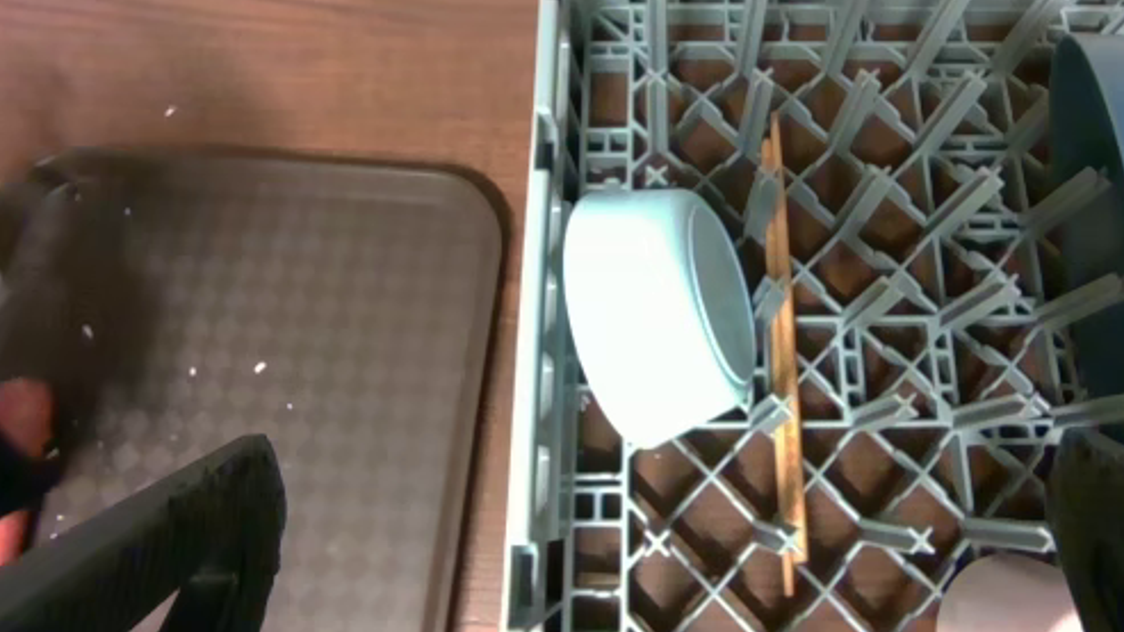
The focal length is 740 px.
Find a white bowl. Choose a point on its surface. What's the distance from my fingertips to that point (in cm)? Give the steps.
Where the fingertips would meet: at (670, 495), depth ≈ 9.5 cm
White bowl: at (657, 297), depth ≈ 29.4 cm
Ahead = object depth − fingertip depth = 29.4 − 9.5 = 19.9 cm
Right of the fingertips ≈ -0.6 cm
Down from the fingertips ≈ -0.5 cm
Total distance = √(ahead² + right² + down²) = √(19.9² + (-0.6)² + (-0.5)²) = 19.9 cm
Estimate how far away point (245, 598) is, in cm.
8.3
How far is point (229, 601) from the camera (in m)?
0.082
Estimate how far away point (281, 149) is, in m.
0.452
